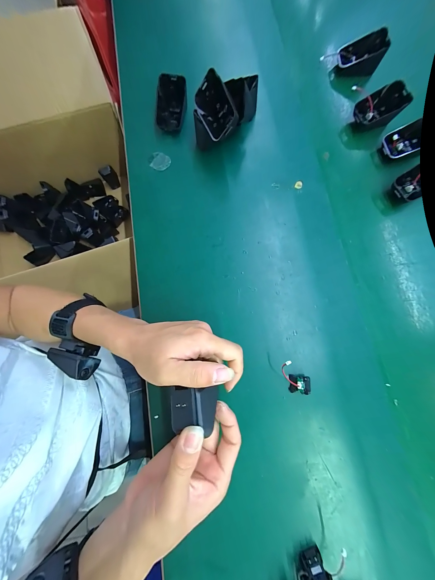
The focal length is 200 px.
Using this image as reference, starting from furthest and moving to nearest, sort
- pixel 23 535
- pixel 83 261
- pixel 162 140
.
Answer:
pixel 83 261
pixel 162 140
pixel 23 535

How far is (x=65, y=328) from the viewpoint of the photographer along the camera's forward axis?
0.789ft

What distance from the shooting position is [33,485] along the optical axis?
22.2 cm

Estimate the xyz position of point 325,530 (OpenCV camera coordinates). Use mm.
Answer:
(122, 273, 226)

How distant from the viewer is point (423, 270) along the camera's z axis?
0.285 metres

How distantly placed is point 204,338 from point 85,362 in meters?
0.167

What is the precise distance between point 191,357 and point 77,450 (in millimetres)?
231

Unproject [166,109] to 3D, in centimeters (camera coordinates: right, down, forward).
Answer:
(-8.2, -29.0, 32.0)

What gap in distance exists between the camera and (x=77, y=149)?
0.544 m

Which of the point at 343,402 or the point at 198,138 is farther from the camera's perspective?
the point at 198,138

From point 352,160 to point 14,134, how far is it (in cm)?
74.5

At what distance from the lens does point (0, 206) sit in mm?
589

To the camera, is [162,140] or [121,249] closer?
[162,140]

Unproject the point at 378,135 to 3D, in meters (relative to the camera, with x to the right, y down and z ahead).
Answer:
(0.269, -0.258, 0.333)

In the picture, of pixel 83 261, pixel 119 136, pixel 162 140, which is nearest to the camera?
pixel 162 140

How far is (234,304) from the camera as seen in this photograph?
27.3 centimetres

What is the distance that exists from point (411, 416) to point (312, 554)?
19.5 centimetres

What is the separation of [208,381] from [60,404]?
0.231 meters

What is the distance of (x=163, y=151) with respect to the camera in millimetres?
324

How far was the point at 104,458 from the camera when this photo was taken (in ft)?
1.017

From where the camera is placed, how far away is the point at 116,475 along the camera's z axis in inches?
12.90

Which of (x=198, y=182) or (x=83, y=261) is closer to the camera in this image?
(x=198, y=182)

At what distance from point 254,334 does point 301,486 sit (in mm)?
180
